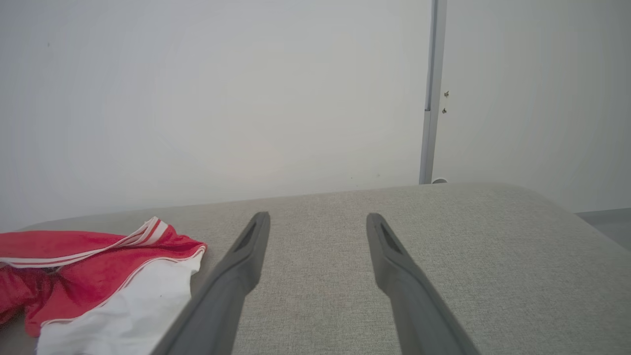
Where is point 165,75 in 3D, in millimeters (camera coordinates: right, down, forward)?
(-299, -200, 479)

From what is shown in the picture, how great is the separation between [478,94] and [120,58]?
75.9 centimetres

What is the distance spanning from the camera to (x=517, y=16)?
1.590 ft

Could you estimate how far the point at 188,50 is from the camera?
0.46m

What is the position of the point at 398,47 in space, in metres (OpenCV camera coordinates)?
(0.162, -0.253, 0.474)

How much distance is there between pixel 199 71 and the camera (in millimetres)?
479

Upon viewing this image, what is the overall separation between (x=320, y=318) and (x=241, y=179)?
427mm

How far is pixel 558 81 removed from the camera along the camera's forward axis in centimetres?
53.5

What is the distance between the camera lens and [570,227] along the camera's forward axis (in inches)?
11.15

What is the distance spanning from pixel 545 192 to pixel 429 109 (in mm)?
429

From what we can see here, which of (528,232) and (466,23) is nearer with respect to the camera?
(528,232)

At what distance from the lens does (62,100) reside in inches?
19.63

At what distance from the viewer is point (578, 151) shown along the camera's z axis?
598 millimetres

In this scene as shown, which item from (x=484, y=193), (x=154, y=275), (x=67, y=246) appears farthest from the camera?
(x=484, y=193)

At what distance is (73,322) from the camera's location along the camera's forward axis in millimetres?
200

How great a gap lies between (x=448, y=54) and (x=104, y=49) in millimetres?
696

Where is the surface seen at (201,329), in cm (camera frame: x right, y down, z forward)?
(-2.9, 3.9, 6.0)

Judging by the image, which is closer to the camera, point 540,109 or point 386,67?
point 386,67

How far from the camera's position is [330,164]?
22.28 inches

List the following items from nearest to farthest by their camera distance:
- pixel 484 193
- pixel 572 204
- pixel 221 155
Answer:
pixel 484 193, pixel 221 155, pixel 572 204

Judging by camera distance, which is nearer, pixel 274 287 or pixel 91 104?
pixel 274 287

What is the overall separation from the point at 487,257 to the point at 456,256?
0.03 meters

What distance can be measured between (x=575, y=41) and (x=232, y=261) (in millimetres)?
799
